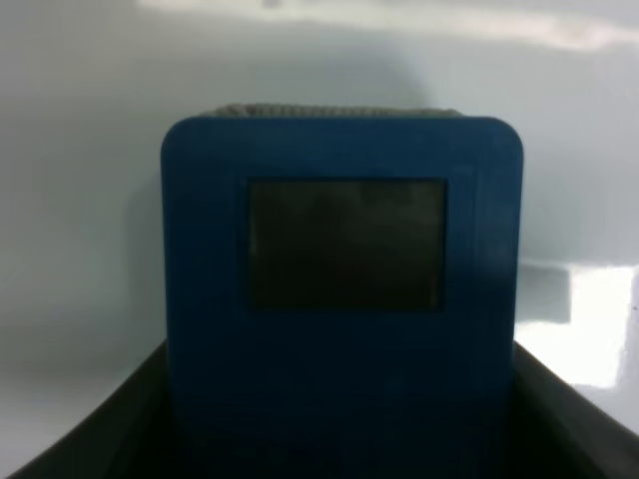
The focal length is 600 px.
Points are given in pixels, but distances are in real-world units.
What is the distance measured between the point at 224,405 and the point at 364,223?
0.038 metres

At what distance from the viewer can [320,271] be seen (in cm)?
9.8

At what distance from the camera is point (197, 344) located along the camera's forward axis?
3.90 inches

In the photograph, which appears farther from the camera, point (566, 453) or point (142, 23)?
point (142, 23)

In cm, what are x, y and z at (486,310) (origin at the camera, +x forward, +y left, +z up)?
(9.9, -2.8, -1.1)

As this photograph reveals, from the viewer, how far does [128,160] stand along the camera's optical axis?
157 millimetres

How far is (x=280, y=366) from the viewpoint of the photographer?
100 millimetres

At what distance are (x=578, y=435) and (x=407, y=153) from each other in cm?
5.0

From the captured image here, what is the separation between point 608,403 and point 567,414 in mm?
79

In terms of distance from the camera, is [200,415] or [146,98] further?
[146,98]

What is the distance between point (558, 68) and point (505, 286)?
0.253ft

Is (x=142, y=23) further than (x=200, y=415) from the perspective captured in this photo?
Yes

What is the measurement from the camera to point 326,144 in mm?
95

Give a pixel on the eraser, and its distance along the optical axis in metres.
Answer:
(341, 300), 0.098 metres

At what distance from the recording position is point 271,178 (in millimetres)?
95

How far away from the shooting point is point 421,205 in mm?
97

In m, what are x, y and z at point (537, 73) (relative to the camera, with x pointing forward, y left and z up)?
(0.150, -0.054, 0.042)

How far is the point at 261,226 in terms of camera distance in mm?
97
